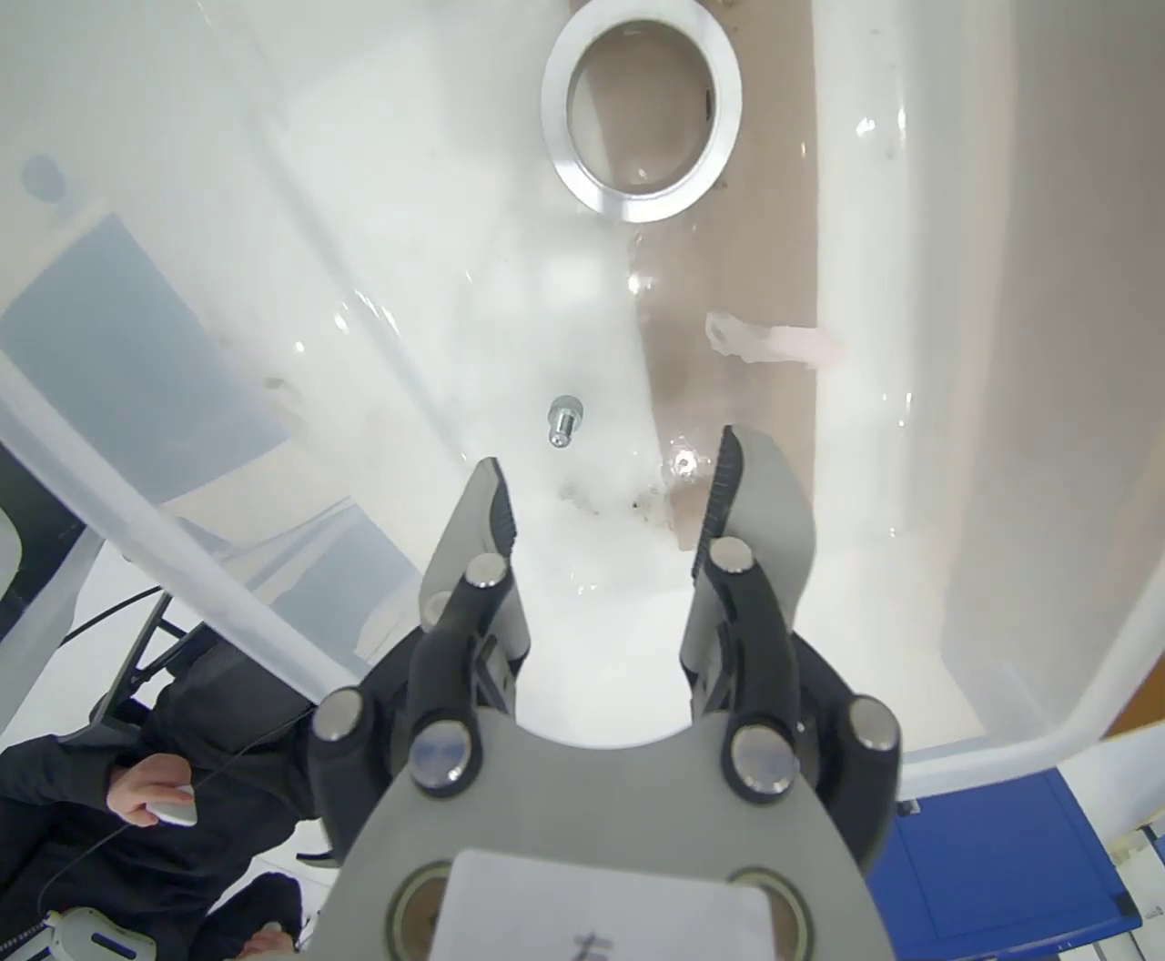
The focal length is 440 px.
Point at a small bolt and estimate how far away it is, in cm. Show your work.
Position in the image: (565, 419)
Edge pixels: (551, 443), (574, 397)
Size in the image = √((574 - 551)² + (443 - 397)²) = 51 px
Physical size ≈ 2.0 cm
Distance from the camera = focal length × physical size / size in the image = 440 × 2.0 / 51 = 17.3 cm
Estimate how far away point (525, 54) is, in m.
0.110
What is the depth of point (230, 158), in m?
0.117
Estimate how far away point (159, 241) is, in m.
0.127
